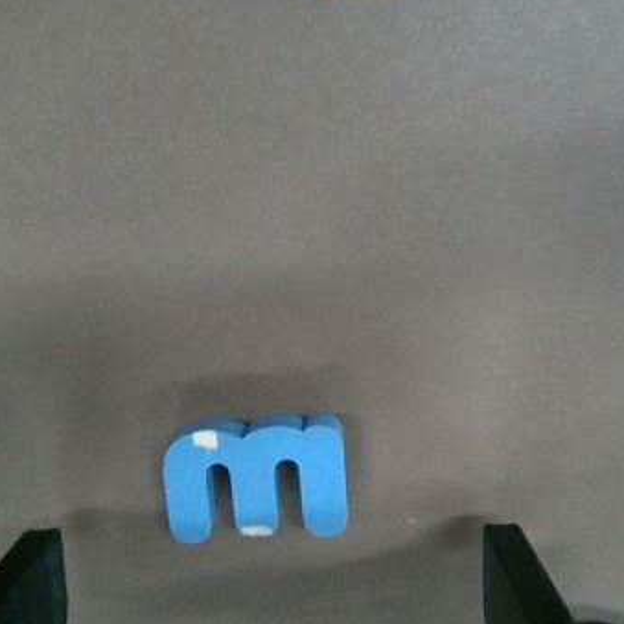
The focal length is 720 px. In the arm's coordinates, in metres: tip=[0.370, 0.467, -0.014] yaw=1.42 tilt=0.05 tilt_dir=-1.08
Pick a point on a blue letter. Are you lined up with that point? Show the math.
Blue letter: at (249, 451)
Where the gripper would land: (273, 540)
Gap right in the picture ≈ -0.002 m
Gap up in the picture ≈ 0.028 m
Picture right, in the arm's axes = (cos(yaw), sin(yaw)) = (cos(1.42), sin(1.42)) = (0.150, 0.989)
Picture up, in the arm's axes = (-sin(yaw), cos(yaw)) = (-0.989, 0.150)
Move = gap right × picture right + gap up × picture up = -0.002 × (0.150, 0.989) + 0.028 × (-0.989, 0.150) = (-0.028, 0.002) m
Target = tip + move = (0.370, 0.467) + (-0.028, 0.002) = (0.342, 0.469) m
Length of the move = √((-0.028)² + 0.002²) = 0.028 m
Lined up (within 0.02 m)? 0.028 ≥ 0.02, so no
